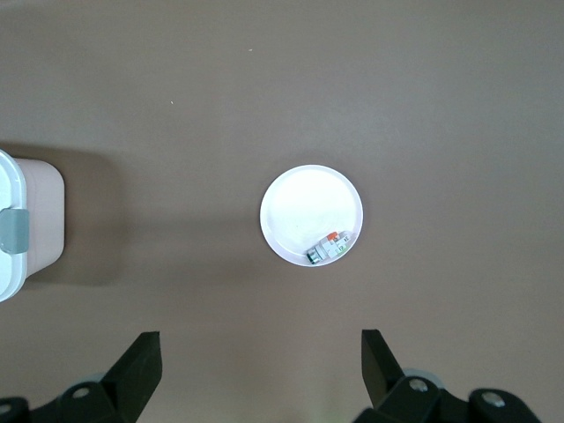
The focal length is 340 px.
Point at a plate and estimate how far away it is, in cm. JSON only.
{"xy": [310, 203], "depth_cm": 62.3}
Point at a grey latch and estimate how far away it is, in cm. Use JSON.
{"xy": [14, 219], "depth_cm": 48.0}
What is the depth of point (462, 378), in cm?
66.9
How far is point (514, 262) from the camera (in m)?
0.64
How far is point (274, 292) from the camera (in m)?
0.65
